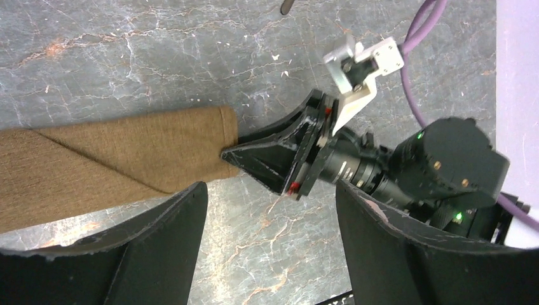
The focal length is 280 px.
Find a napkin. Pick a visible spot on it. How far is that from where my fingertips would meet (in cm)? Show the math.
Where the fingertips would meet: at (270, 187), depth: about 14.9 cm
Napkin: at (127, 152), depth: about 26.2 cm
Ahead = object depth - fingertip depth = 26.2 - 14.9 = 11.3 cm
Right of the fingertips: about -13.8 cm
Down from the fingertips: about -1.9 cm
Total distance = sqrt(ahead^2 + right^2 + down^2) = sqrt(11.3^2 + (-13.8)^2 + (-1.9)^2) = 17.9 cm
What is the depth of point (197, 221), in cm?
12.9
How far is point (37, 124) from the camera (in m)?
0.243
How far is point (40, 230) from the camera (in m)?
0.246
